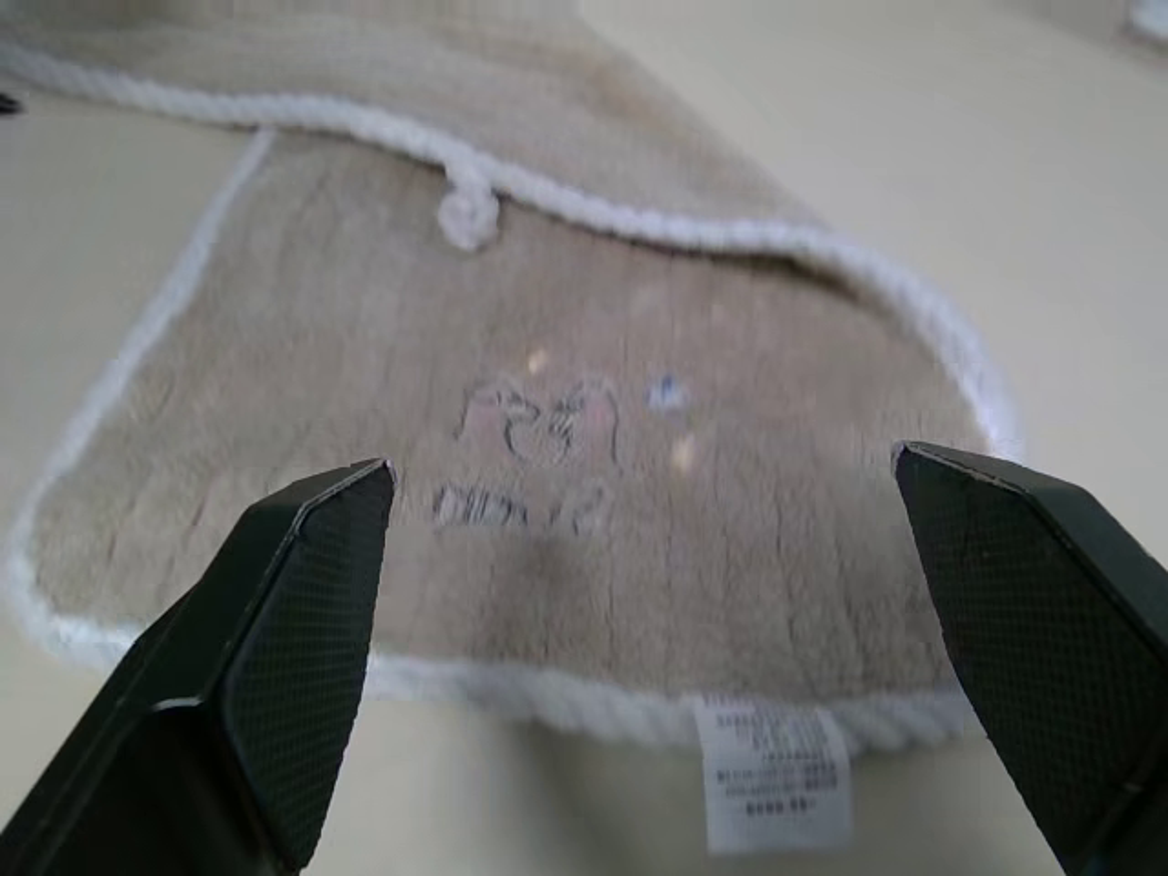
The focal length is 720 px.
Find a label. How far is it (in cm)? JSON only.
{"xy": [776, 765], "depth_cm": 12.5}
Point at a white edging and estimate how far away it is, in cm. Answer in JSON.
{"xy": [882, 721], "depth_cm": 13.0}
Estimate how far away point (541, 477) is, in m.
0.159
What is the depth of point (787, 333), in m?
0.193
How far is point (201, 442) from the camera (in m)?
0.161
